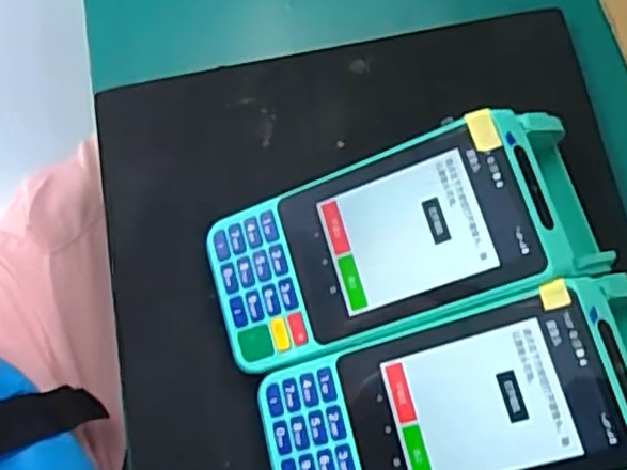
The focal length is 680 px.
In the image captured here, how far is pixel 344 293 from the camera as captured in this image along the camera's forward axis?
0.296 meters

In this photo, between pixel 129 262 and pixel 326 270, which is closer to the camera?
pixel 326 270

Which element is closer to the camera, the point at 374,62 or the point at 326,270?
the point at 326,270

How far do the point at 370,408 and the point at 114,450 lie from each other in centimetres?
32.4

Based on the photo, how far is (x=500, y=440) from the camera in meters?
0.263

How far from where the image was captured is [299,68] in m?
0.362

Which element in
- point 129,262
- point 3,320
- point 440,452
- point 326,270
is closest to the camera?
point 440,452

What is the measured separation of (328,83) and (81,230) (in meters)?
0.302

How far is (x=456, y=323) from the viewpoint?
0.911ft

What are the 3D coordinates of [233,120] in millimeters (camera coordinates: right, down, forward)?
(-42, -60, 356)

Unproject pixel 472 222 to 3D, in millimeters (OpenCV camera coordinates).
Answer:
(65, -5, 280)

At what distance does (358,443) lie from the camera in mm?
282

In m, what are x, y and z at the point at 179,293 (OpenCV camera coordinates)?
(-0.065, 0.028, 0.332)

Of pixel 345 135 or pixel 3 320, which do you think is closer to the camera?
pixel 345 135

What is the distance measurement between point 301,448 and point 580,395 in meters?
0.114

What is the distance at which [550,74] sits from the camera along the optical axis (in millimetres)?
348

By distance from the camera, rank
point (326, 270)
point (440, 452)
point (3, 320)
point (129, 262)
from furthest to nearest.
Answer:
1. point (3, 320)
2. point (129, 262)
3. point (326, 270)
4. point (440, 452)

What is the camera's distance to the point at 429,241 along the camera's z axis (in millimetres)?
286

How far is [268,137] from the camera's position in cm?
35.2

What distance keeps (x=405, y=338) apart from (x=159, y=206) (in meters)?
0.141

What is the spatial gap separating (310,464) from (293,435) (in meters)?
0.014

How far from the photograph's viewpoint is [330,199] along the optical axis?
30.4 centimetres

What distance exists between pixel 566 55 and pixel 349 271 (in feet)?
0.550
